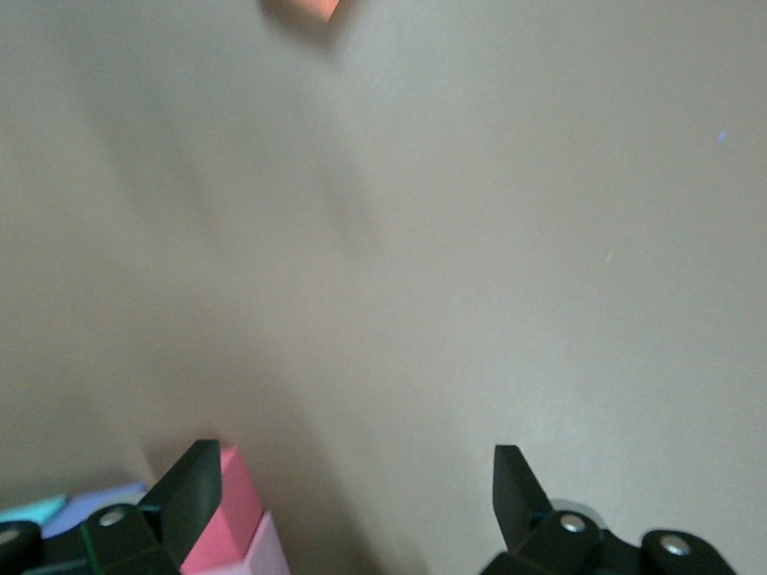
the placed red block at (237, 497) lateral side = left
